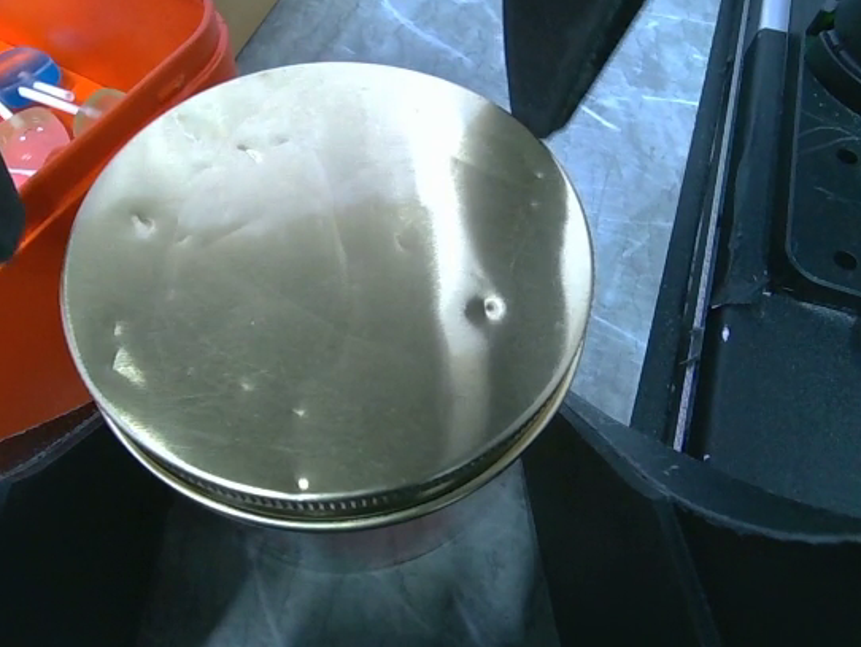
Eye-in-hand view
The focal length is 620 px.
Q1. Find the true width of the gold-lidded jar.
A1. 7.7 cm

Q2. distance from camera to the gold-lidded jar?
A2. 9.0 cm

